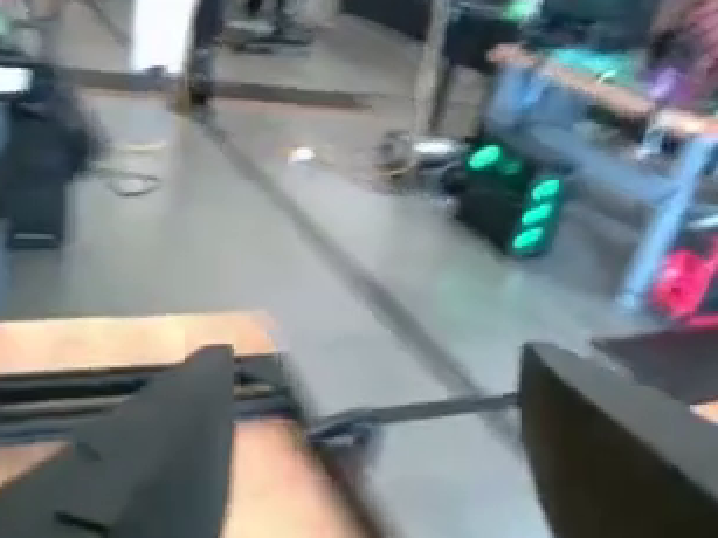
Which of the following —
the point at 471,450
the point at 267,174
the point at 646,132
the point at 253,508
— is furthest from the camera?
the point at 267,174

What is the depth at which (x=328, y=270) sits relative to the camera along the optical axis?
3013 millimetres

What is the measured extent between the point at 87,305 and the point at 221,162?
1617 mm

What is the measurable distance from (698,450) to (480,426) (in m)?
2.29

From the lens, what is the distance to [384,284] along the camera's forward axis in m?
3.02

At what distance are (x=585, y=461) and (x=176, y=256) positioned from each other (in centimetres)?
282.0

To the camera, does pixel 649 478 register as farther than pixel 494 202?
No

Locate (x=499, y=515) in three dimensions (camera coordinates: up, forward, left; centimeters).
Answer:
(-62.1, 195.2, -34.8)

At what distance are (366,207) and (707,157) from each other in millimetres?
1484

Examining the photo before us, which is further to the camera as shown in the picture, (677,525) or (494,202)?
(494,202)

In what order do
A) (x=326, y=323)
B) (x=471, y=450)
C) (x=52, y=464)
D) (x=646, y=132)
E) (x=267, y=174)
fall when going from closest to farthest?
1. (x=52, y=464)
2. (x=471, y=450)
3. (x=326, y=323)
4. (x=646, y=132)
5. (x=267, y=174)

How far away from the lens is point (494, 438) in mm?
2248

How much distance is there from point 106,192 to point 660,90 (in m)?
2.35

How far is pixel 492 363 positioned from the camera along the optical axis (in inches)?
104.16

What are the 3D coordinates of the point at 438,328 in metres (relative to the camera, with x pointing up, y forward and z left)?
(-0.214, 2.783, -0.279)

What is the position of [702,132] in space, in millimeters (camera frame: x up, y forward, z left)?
(529, 3025, -1315)

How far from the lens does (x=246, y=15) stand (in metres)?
5.33

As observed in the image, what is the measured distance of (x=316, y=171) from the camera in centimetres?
402.5

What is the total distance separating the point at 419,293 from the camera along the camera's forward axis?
9.864 feet

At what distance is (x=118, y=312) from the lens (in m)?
2.38

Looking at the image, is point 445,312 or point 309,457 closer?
point 309,457

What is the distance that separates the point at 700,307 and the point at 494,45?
165.5cm

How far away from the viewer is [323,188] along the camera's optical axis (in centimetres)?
383.0
